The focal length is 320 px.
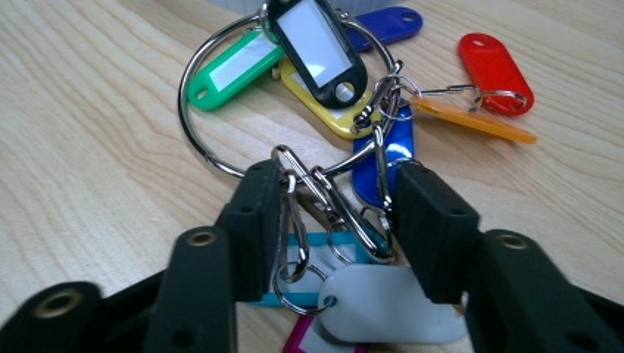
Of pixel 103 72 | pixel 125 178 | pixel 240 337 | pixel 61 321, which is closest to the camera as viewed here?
pixel 61 321

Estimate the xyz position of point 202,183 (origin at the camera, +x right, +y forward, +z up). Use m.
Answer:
(-0.040, 0.116, -0.003)

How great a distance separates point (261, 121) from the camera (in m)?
0.128

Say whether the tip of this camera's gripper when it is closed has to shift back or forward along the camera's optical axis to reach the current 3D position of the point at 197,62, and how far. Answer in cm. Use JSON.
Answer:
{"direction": "forward", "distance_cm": 2.6}

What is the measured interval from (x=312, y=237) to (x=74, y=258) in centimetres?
7.9

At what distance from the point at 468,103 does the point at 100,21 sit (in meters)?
0.172

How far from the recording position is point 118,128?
12.5 centimetres

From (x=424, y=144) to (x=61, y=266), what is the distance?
0.134m

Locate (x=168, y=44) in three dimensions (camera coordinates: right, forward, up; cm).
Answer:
(-6.5, 14.5, 6.0)

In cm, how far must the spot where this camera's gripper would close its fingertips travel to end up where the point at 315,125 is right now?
3.1

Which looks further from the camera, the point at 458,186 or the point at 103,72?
the point at 103,72

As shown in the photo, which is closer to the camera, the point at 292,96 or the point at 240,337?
the point at 240,337

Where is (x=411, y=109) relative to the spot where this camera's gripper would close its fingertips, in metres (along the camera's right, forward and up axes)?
(0.031, 0.014, 0.033)

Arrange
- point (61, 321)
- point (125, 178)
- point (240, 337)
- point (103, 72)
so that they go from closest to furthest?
point (61, 321) < point (240, 337) < point (125, 178) < point (103, 72)

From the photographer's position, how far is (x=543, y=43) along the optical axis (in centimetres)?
14.8

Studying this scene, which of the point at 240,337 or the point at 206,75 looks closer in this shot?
the point at 240,337

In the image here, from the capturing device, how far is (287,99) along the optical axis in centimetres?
13.2

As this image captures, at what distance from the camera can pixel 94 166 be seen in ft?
0.389

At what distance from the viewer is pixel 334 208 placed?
10.8 cm

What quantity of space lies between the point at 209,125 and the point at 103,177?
0.140 ft

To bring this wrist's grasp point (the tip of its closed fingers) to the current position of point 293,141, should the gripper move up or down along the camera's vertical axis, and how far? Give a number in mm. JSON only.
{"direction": "up", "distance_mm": 20}

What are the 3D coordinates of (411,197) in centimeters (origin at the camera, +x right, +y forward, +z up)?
(2.6, 8.2, -0.6)

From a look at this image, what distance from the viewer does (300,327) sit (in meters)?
0.095

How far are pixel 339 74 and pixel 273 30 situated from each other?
31 millimetres

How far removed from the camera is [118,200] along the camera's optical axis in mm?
113

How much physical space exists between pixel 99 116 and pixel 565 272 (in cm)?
17.9

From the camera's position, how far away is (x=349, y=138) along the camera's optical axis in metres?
0.124
